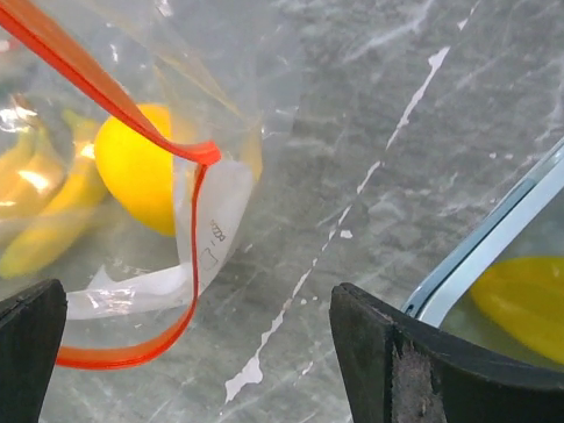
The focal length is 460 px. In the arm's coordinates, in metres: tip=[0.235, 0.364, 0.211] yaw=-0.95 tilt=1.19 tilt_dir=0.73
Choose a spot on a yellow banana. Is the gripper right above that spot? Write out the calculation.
Yellow banana: pixel (62, 221)
Where the gripper would land: (279, 335)
Error right in the picture ≈ -0.168 m
Error up in the picture ≈ 0.090 m
Picture right, in the arm's axes = (cos(yaw), sin(yaw)) = (cos(-0.95), sin(-0.95)) = (0.582, -0.813)
Picture up, in the arm's axes = (-sin(yaw), cos(yaw)) = (0.813, 0.582)
Move = error right × picture right + error up × picture up = -0.168 × (0.582, -0.813) + 0.090 × (0.813, 0.582) = (-0.025, 0.189) m
Target = tip + move = (0.235, 0.364) + (-0.025, 0.189) = (0.210, 0.553) m
Length of the move = √((-0.025)² + 0.189²) = 0.191 m
Lined up (within 0.02 m)? 0.191 ≥ 0.02, so no
